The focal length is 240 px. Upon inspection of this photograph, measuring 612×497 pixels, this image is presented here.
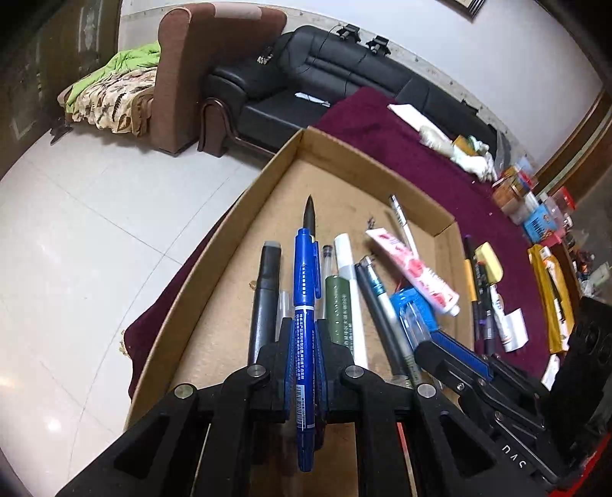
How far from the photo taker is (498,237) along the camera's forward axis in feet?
1.24

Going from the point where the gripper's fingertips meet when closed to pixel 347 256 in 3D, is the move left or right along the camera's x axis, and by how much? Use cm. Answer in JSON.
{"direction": "right", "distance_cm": 3.5}

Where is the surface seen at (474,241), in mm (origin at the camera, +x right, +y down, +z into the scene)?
(290, -38, 318)

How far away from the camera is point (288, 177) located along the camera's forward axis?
218mm

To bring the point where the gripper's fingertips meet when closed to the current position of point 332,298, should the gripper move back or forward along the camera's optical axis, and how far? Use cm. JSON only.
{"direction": "forward", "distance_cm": 2.1}

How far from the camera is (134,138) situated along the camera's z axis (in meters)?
1.13

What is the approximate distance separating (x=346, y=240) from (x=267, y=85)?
1.28 metres

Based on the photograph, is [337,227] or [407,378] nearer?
[407,378]

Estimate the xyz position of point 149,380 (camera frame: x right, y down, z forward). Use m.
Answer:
(-0.073, 0.056, 0.084)

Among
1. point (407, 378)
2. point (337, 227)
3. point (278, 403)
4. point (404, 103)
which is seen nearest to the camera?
point (278, 403)

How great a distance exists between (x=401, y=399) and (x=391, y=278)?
143mm

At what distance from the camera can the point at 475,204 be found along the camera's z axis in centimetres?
40.0

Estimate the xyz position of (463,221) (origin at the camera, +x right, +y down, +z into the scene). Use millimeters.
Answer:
(280, -72, 333)

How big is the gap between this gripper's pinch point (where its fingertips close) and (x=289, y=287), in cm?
3.7

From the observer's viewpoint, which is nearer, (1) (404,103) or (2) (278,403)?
(2) (278,403)

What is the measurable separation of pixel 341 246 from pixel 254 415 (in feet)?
0.46

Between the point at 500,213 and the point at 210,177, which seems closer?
the point at 500,213

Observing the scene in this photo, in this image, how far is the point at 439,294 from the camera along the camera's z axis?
16.5cm

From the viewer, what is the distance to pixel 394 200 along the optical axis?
8.77 inches

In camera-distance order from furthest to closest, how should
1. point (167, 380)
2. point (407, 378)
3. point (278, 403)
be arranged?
point (407, 378) > point (167, 380) > point (278, 403)

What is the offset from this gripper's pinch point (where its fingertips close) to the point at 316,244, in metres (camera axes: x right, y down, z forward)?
(0.009, -0.046, 0.014)

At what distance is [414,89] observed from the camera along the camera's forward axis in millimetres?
1058

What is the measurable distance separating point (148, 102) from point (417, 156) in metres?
1.33

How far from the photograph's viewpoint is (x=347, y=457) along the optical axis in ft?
0.38

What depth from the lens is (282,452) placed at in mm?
107

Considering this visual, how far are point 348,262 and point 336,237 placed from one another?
0.03 m

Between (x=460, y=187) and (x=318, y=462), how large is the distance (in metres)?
0.53
